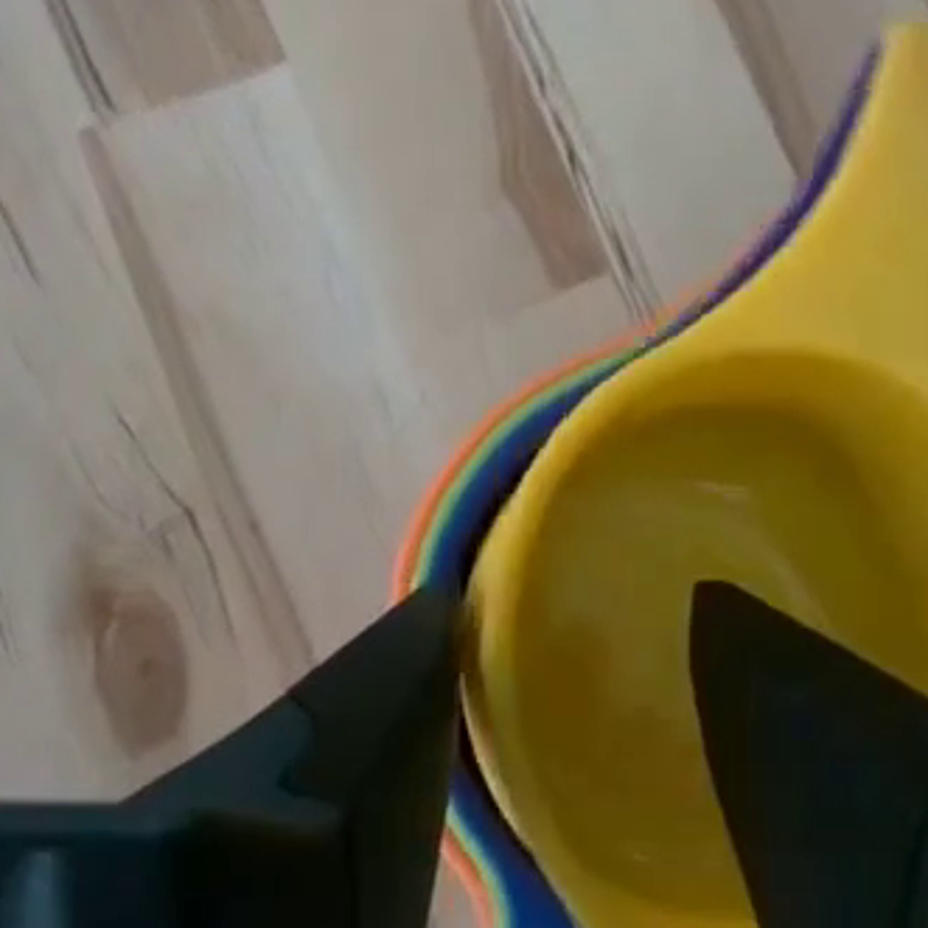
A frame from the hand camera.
how far do my fingers have to go to hit the yellow measuring cup, each way
A rough figure will do. -> I can touch the yellow measuring cup with my fingertips by moving 3 cm to the right, 2 cm up and 1 cm forward.
